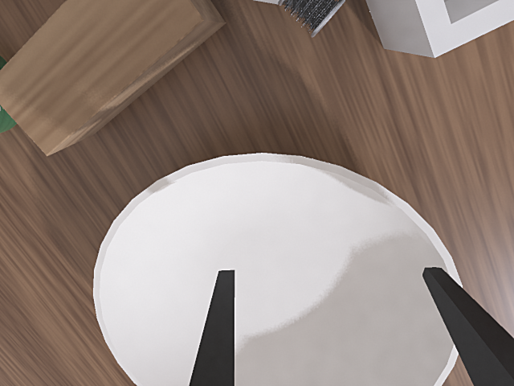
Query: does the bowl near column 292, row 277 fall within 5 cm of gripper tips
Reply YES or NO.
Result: NO
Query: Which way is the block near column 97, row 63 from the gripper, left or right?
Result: left
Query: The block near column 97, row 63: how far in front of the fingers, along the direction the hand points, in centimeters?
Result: 4.0 cm
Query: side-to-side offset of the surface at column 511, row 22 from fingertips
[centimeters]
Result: 7.3 cm right
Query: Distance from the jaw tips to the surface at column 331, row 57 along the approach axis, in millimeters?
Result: 61 mm
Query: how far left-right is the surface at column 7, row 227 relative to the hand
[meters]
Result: 0.165 m left
